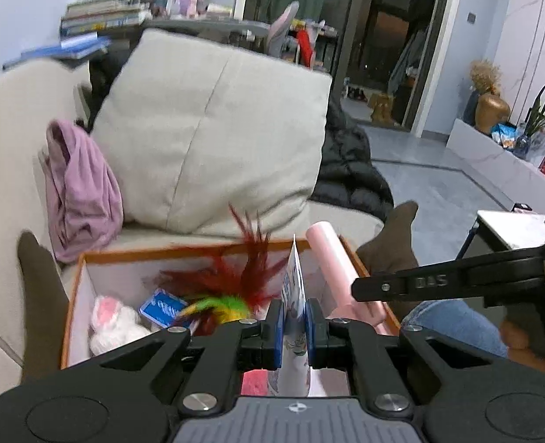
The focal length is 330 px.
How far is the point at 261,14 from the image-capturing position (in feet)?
6.517

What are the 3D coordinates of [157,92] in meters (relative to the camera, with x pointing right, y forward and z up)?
(-0.203, 0.521, 0.226)

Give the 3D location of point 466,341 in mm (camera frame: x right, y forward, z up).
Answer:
(231, 325, -144)

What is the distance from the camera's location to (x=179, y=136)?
0.505 metres

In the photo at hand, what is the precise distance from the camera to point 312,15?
97.56 inches

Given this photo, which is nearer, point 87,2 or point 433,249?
point 87,2

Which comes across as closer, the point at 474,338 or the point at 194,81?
the point at 474,338

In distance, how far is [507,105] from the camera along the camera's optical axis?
198.6 centimetres

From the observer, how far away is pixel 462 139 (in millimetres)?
2399

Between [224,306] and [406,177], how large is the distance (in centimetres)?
186.7

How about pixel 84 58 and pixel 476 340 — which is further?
pixel 84 58

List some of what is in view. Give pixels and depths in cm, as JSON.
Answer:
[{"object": "crumpled cloth", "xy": [80, 190], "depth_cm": 41.1}, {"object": "feather toy", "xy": [242, 273], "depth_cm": 34.4}]

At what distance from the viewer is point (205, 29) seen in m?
0.962

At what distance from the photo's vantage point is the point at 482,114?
2141 mm

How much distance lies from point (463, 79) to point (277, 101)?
2.605 meters

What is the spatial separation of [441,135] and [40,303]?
309.4 centimetres

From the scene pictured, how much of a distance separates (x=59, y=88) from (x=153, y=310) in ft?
1.736

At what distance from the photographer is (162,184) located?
1.590ft
